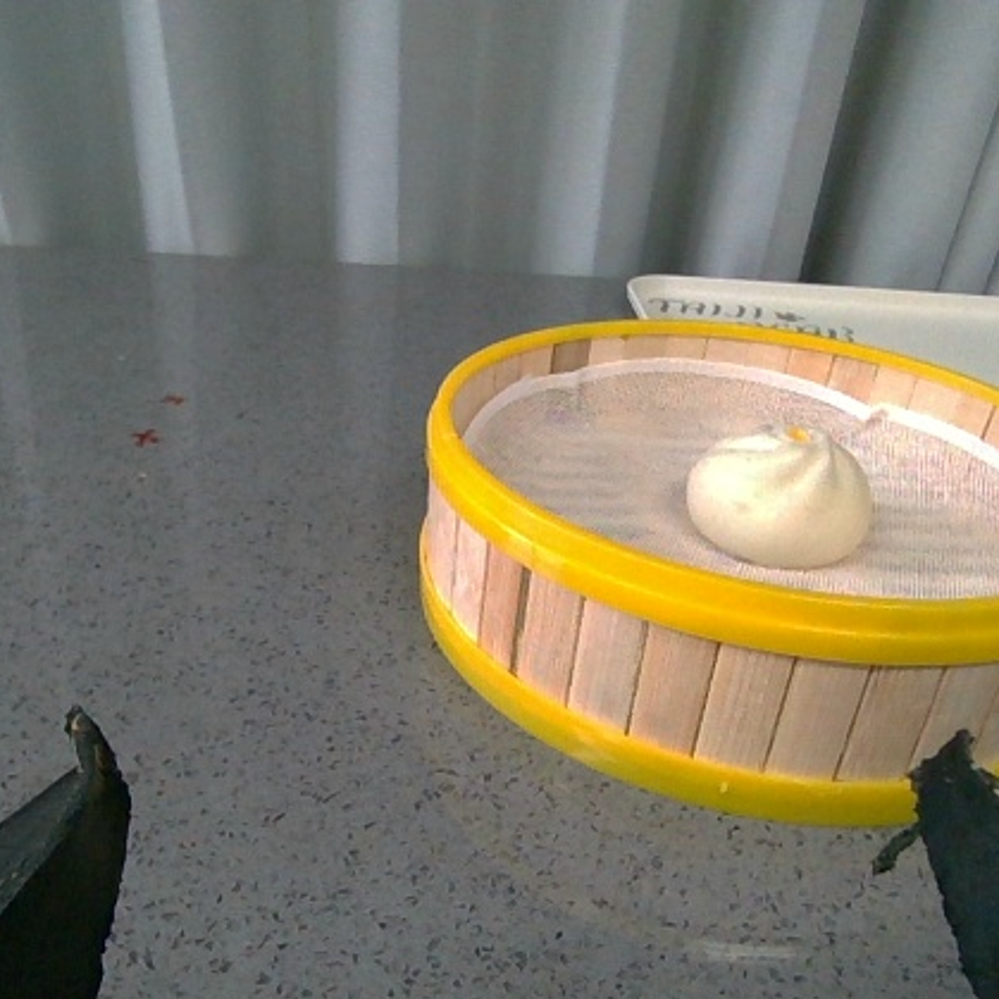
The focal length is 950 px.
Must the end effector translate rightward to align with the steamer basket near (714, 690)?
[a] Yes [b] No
[a]
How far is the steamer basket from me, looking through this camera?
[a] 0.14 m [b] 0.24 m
[b]
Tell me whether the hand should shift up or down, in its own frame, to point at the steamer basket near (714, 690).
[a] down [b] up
[a]
